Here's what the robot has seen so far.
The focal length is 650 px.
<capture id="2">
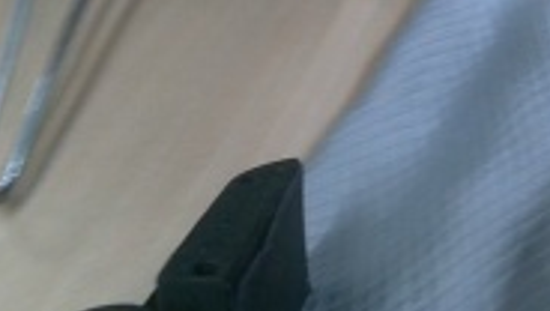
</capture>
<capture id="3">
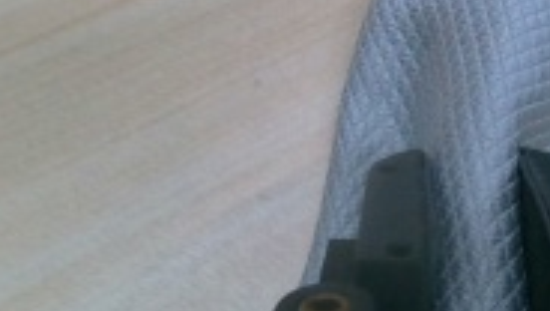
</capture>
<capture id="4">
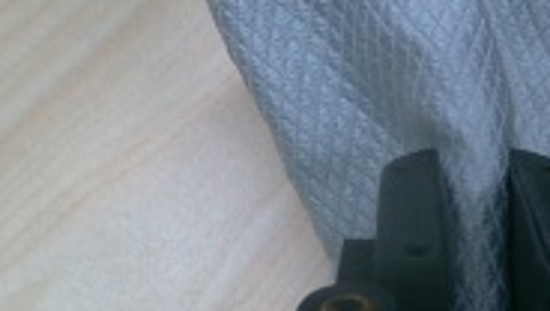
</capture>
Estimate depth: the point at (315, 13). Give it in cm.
10.0cm
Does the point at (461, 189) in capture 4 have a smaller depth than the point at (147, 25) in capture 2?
Yes
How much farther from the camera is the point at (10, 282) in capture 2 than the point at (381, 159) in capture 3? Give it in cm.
3.9cm
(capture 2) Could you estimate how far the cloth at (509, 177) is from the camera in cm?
11.4cm
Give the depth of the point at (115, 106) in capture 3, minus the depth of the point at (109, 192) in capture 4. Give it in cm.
-3.4cm
